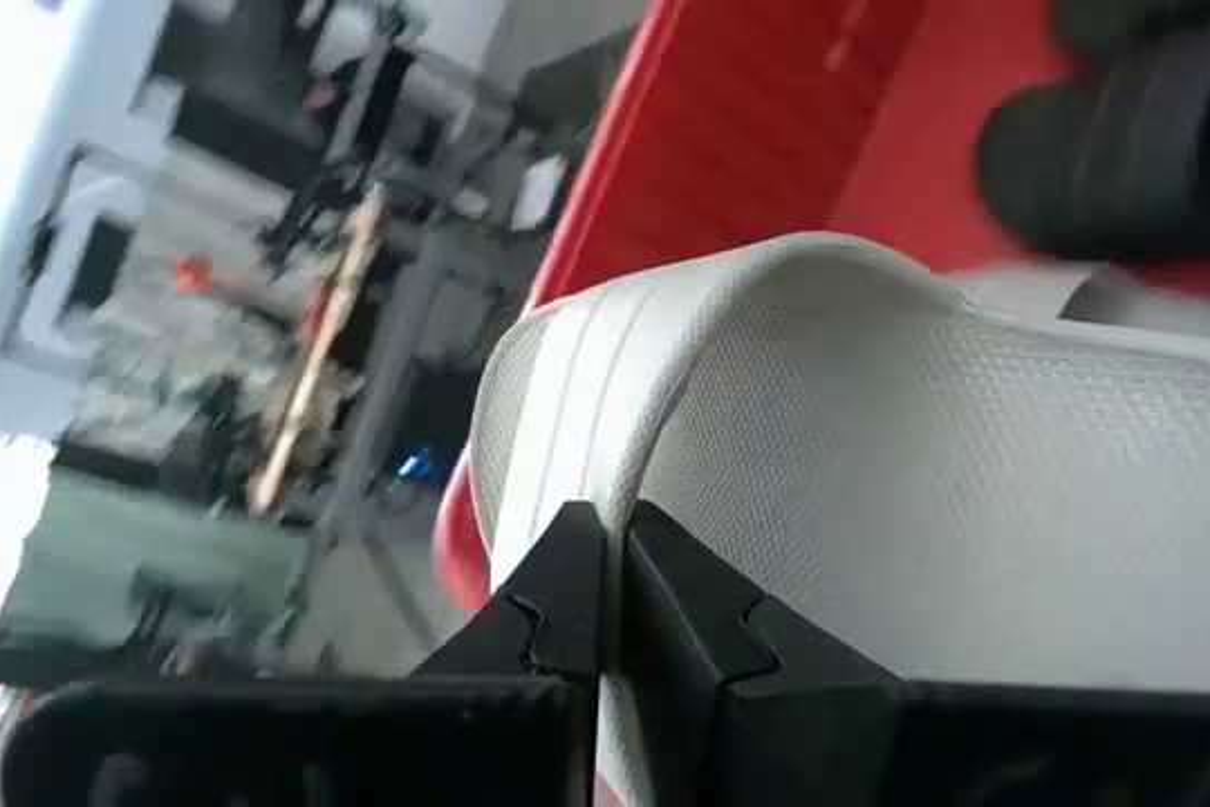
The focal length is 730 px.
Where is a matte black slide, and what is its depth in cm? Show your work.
Pixel: (1114, 153)
Opposite edges: (1114, 61), (1114, 258)
Size in pixels = 258 - 61 = 197 px
Real size ≈ 9.5 cm
Depth = focal length × real size / size in pixels = 730 × 9.5 / 197 = 35.2 cm
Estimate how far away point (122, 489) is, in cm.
390.8
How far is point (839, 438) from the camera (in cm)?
13.3
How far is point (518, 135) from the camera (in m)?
3.663
